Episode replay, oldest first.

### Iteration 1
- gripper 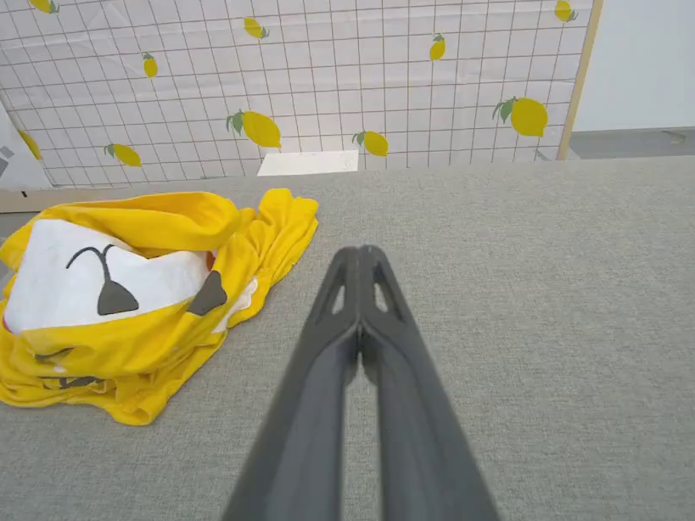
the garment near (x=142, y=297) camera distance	8.5 inches
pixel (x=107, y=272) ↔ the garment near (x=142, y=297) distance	0.8 inches
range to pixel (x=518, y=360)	9.4 inches
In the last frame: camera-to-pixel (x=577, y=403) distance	8.6 inches

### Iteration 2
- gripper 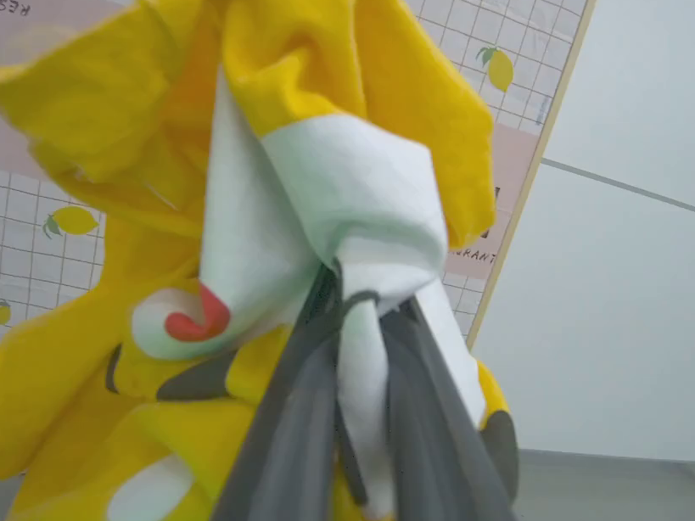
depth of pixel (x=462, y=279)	33.9 inches

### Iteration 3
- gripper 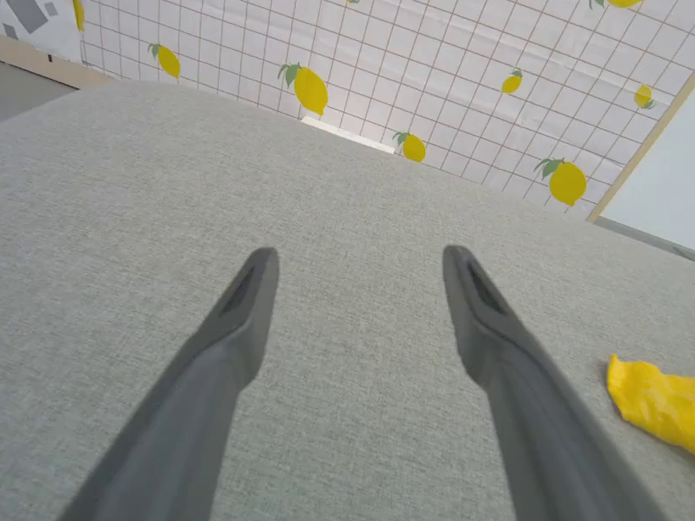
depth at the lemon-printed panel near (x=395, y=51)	31.2 inches

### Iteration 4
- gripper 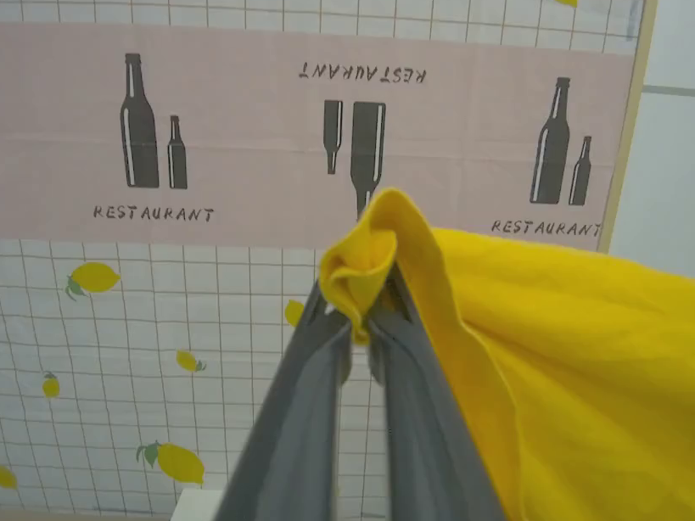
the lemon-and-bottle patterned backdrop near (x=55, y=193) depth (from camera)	22.8 inches
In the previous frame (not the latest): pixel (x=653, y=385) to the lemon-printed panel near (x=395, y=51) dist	29.5 inches
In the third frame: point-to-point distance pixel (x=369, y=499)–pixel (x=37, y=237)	8.5 inches
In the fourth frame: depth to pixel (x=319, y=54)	21.4 inches
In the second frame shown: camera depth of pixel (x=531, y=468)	51.4 inches
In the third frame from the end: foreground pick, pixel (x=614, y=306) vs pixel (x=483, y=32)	pixel (x=483, y=32)
